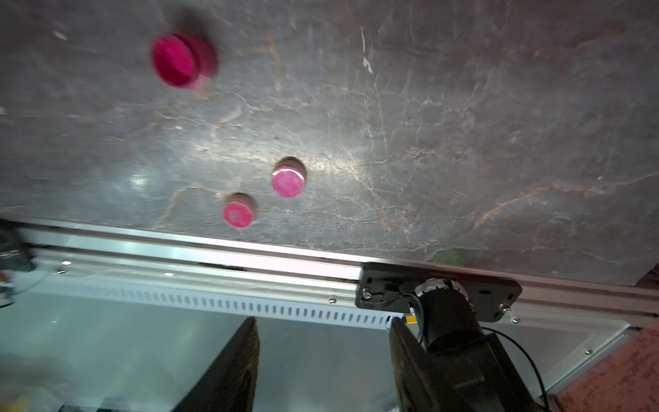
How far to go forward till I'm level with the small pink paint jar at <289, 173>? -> 5.6 inches from the fingertips.
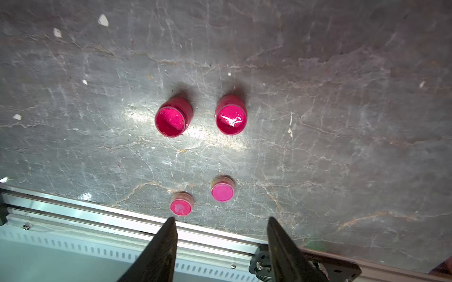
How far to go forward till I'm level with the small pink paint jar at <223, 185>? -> 4.0 inches from the fingertips.
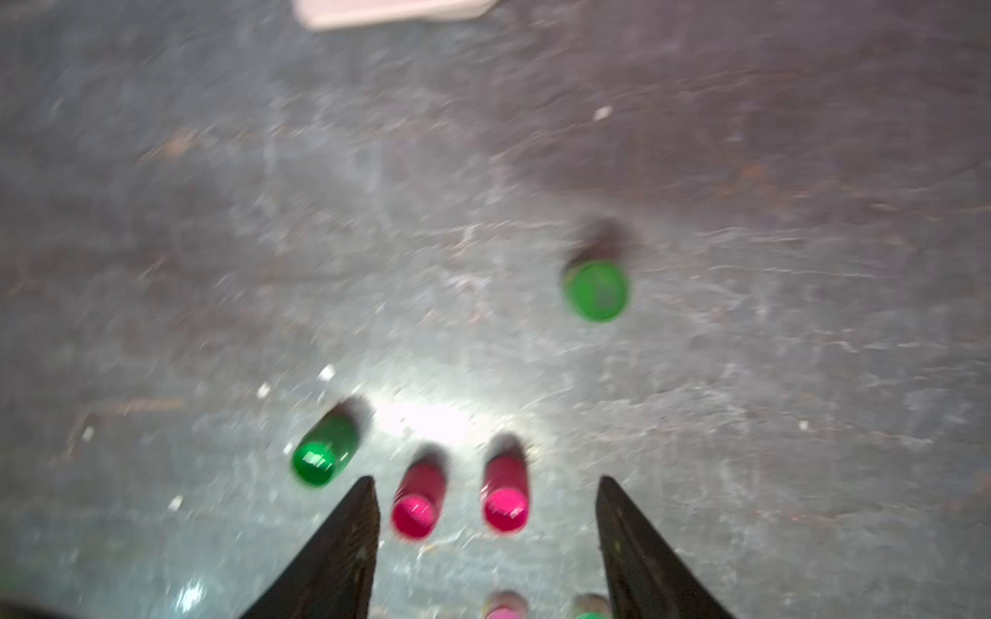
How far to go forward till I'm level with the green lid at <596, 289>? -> 4.4 inches from the fingertips.
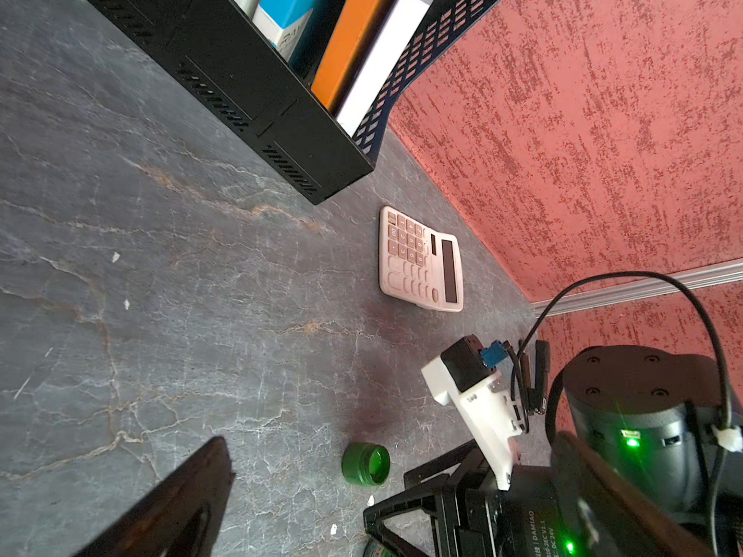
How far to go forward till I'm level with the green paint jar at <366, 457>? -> 4.8 inches from the fingertips.
